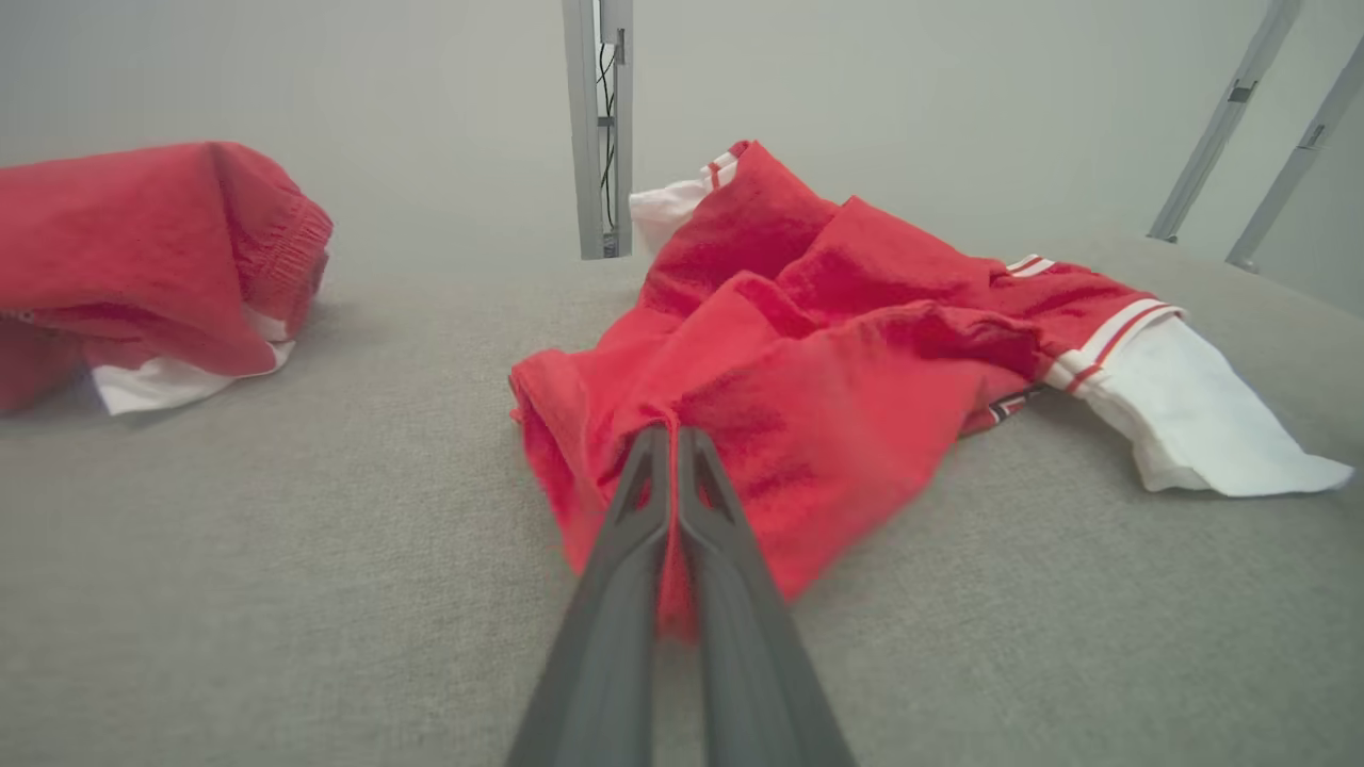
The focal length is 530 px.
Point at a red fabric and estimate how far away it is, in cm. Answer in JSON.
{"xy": [167, 235], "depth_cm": 20.1}
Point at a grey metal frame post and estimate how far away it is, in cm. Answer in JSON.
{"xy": [1210, 156], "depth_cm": 82.8}
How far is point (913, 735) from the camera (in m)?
0.140
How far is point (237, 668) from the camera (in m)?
0.145
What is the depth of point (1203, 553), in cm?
18.9
